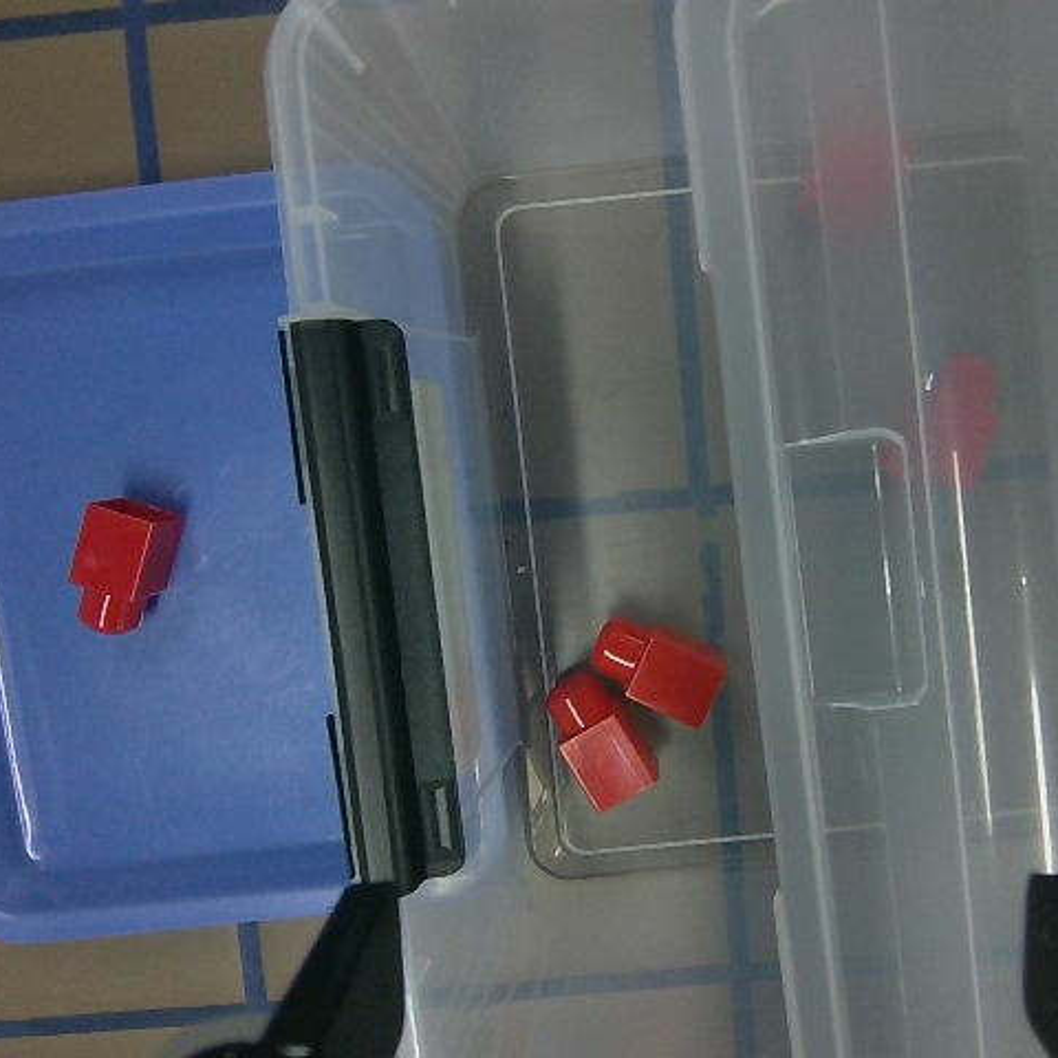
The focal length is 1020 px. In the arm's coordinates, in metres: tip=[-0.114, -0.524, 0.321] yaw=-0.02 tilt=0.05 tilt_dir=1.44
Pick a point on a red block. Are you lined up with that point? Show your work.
Red block: at (673, 673)
Spot straight below the gripper: (657, 623)
Offset right in the image ~ 0.006 m
Offset up in the image ~ -0.020 m
Image right, in the arm's axes = (cos(yaw), sin(yaw)) = (cos(-0.02), sin(-0.02)) = (1.000, -0.020)
Image up, in the arm's axes = (-sin(yaw), cos(yaw)) = (0.020, 1.000)
Move = offset right * image right + offset up * image up = 0.006 * (1.000, -0.020) + (-0.020) * (0.020, 1.000) = (0.006, -0.020) m
Goal = tip + move = (-0.114, -0.524) + (0.006, -0.020) = (-0.108, -0.544) m
Length of the move = sqrt(0.006**2 + (-0.020)**2) = 0.021 m
Lined up (within 0.02 m)? 0.021 >= 0.02, so no
